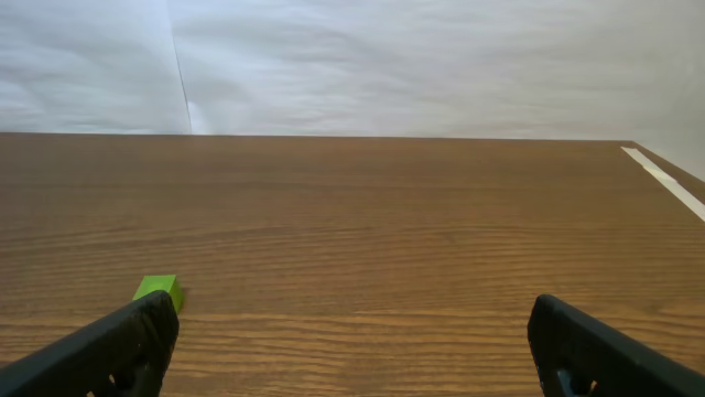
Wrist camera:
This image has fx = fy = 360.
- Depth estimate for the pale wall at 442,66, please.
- 589 mm
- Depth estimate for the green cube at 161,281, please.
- 306 mm
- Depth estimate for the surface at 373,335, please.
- 297 mm
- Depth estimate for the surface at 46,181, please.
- 482 mm
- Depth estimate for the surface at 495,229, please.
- 428 mm
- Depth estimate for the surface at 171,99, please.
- 596 mm
